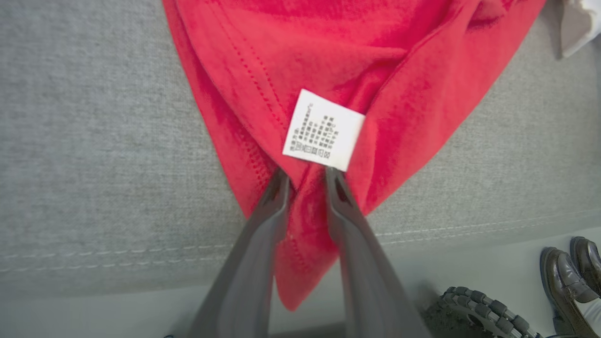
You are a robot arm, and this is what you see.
[request] Would you mind estimating how wide the white care label at (326, 125) is, in inches? Just the number.
[reply] 1.2
[request] Work out how far the white care label at (326, 125) is from the camera's viewpoint. (in inches) Just the number.
[reply] 3.8
[request] What's the distance to the red garment at (404, 59) from the camera position, in inches? Just the number.
[reply] 4.0
